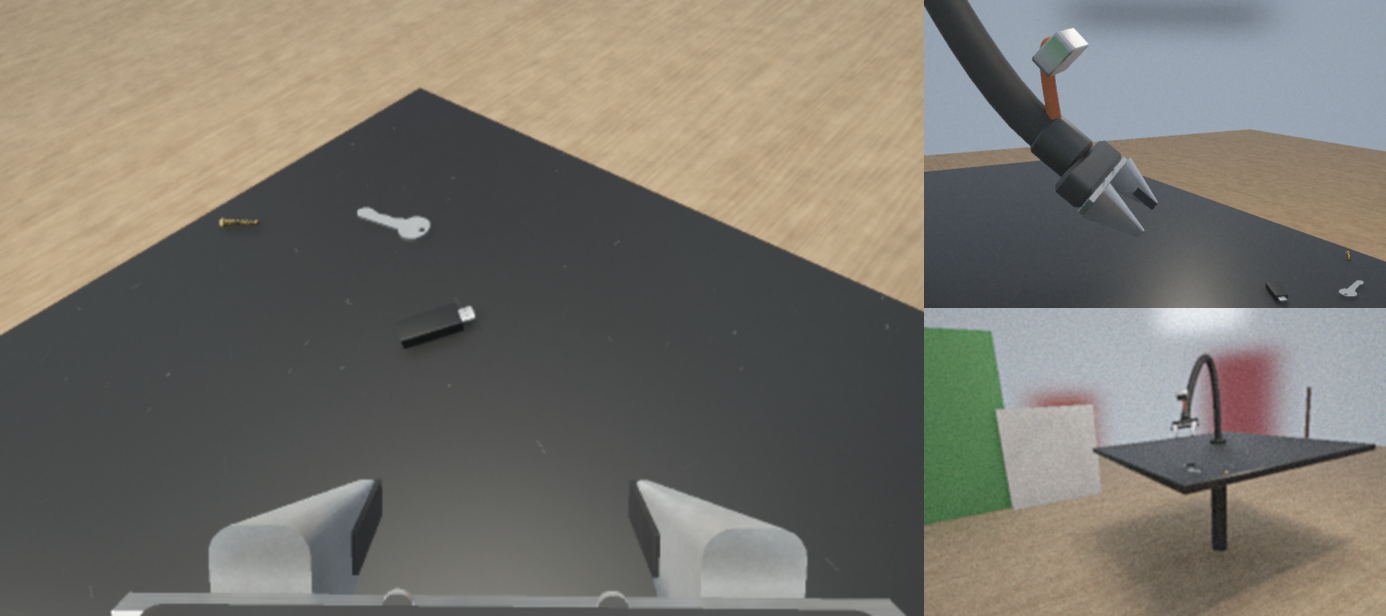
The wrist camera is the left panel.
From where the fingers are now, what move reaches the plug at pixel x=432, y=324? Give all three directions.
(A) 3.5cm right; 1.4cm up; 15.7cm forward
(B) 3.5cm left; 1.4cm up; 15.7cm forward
(B)
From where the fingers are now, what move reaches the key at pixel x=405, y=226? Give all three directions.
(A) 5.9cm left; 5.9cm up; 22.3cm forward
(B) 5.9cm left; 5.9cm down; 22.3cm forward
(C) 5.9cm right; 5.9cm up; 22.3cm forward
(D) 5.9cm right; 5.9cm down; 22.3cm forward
(A)
